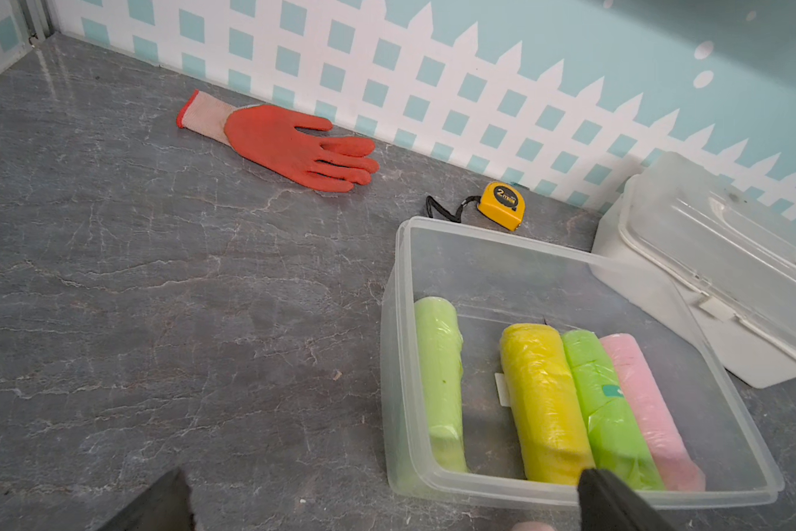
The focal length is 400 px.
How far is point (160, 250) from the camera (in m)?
0.347
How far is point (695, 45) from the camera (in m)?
0.480
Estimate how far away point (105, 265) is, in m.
0.324
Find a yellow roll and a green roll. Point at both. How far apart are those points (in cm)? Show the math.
Yellow roll: pixel (533, 358), depth ≈ 33.9 cm
Green roll: pixel (619, 449), depth ≈ 31.7 cm
Difference across the image ≈ 8.8 cm
Depth difference = 33.9 − 31.7 = 2.2 cm
Distance = √(difference across the image² + depth difference²) = √(8.8² + 2.2²) = 9.1 cm
